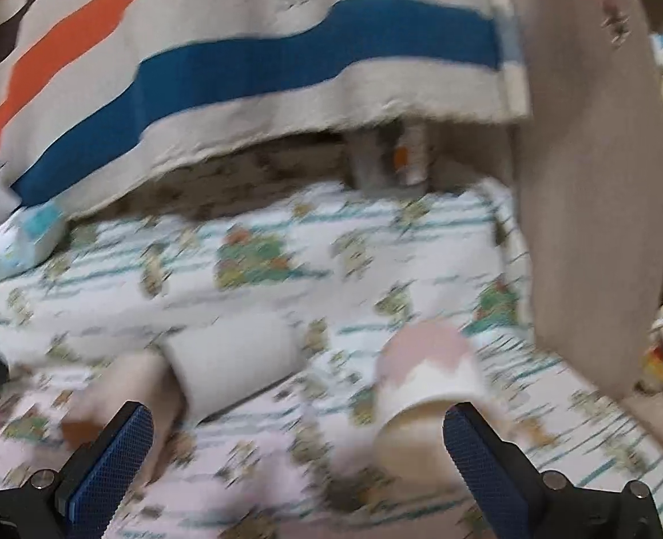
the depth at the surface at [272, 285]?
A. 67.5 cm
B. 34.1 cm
B
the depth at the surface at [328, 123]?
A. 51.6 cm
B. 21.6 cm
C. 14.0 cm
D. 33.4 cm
D
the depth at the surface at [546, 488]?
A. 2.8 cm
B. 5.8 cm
B
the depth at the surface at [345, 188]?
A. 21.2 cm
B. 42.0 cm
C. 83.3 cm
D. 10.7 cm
B
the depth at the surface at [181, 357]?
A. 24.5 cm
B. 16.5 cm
A
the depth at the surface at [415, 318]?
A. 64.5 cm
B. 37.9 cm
B
